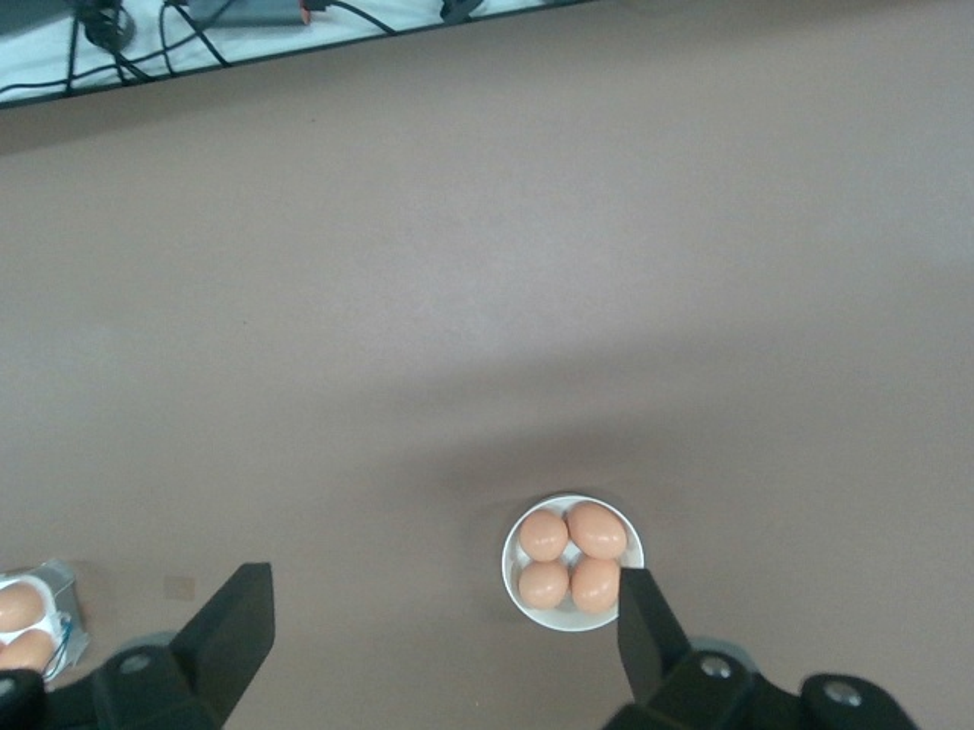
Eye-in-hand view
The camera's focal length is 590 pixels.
Please estimate the fingertips' distance from the bowl @ (574, 555). In inches, please.
=> Around 15.1 inches
